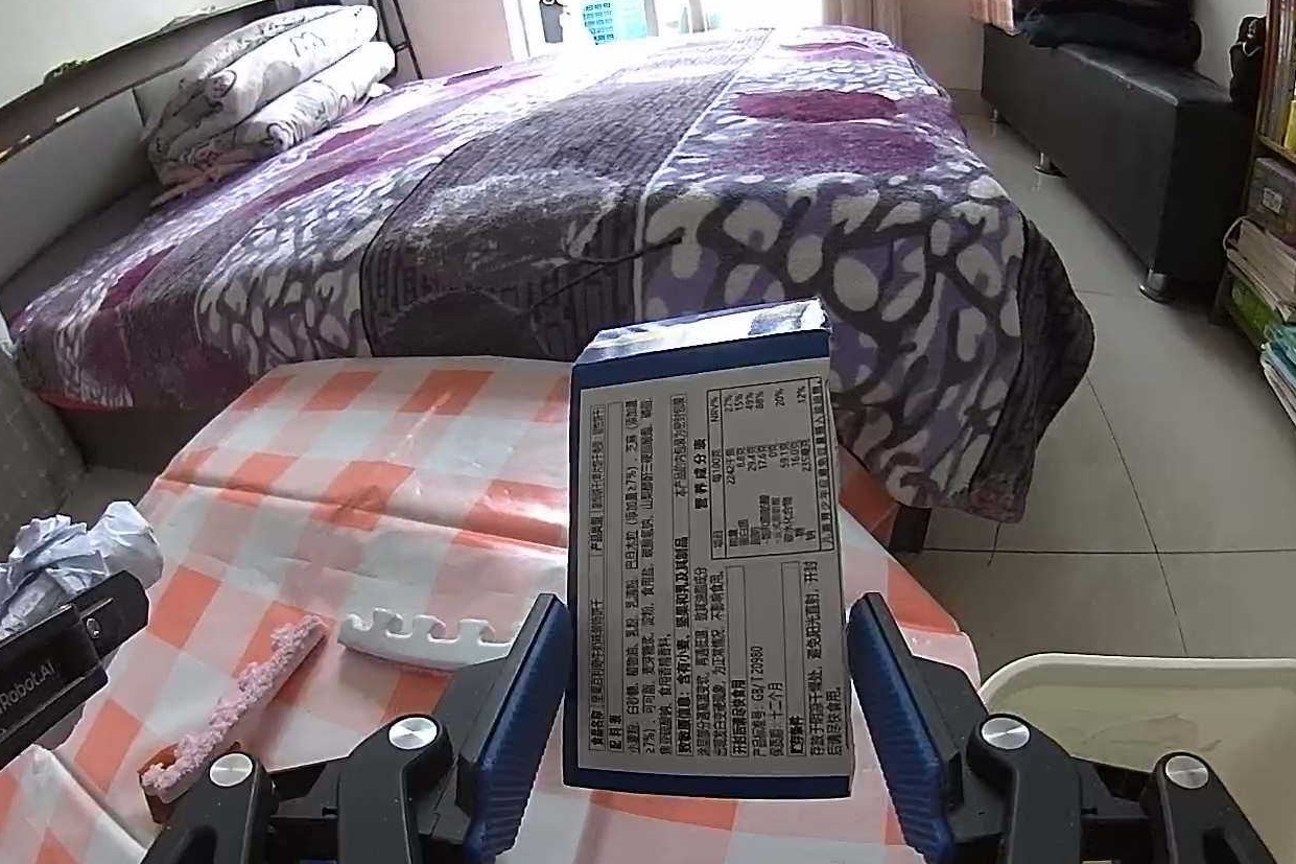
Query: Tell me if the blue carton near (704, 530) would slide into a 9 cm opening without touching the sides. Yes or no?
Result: Yes.
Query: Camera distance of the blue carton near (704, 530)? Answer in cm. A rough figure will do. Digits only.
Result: 11
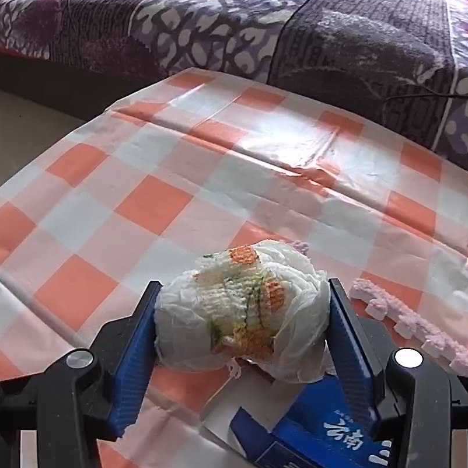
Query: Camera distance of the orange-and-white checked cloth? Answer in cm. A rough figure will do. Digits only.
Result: 36
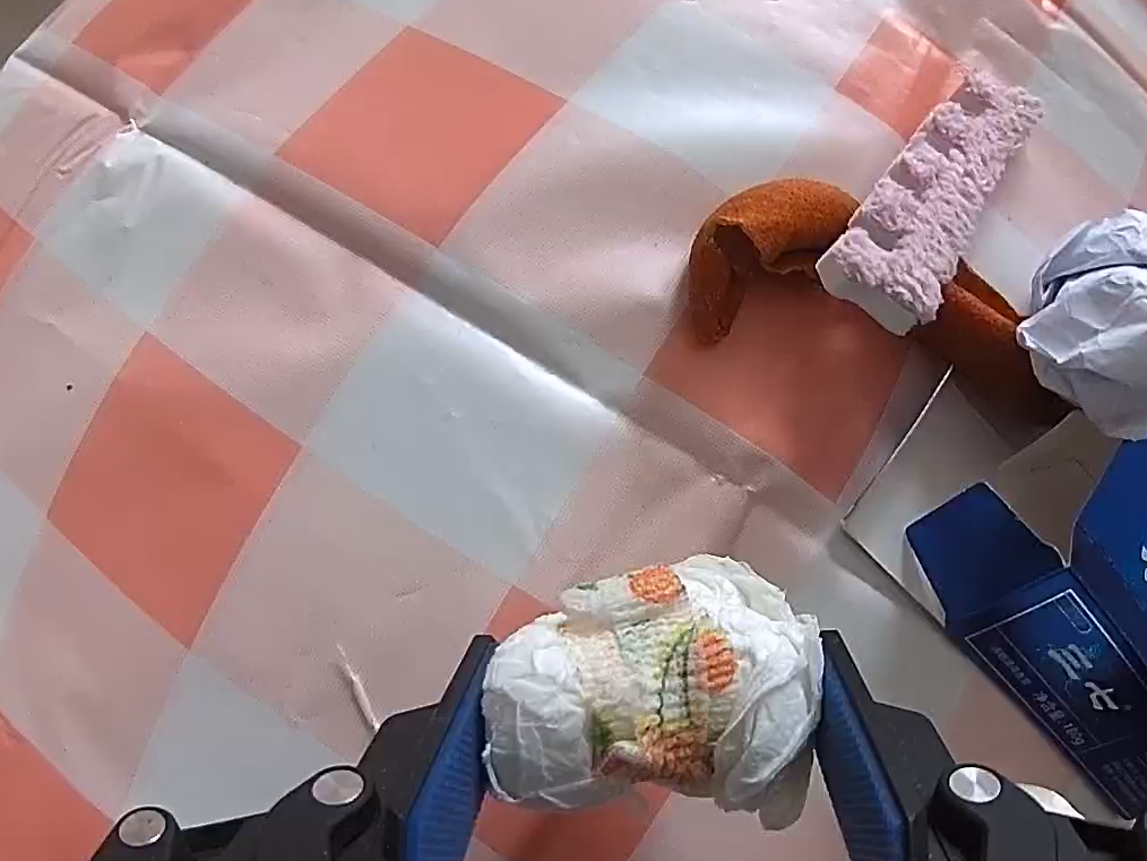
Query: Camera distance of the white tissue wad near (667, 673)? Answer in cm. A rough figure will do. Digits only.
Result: 10
